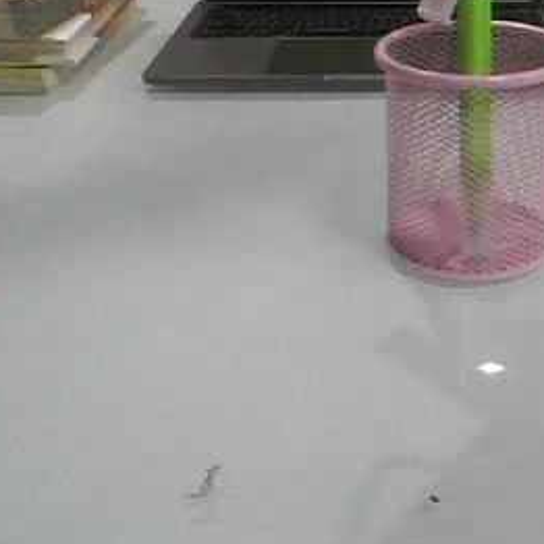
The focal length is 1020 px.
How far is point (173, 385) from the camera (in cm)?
39.7
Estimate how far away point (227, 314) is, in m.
0.445
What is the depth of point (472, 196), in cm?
44.3
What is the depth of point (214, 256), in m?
0.493
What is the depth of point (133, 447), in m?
0.365
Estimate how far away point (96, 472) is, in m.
0.352
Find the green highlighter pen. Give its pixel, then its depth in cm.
(474, 5), 48.3 cm
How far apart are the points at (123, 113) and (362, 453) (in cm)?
38.3
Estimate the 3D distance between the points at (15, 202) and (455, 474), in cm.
31.3
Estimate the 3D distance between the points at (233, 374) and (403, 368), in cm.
6.8
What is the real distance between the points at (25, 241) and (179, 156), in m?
0.119
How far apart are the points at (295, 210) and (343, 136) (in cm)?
11.0
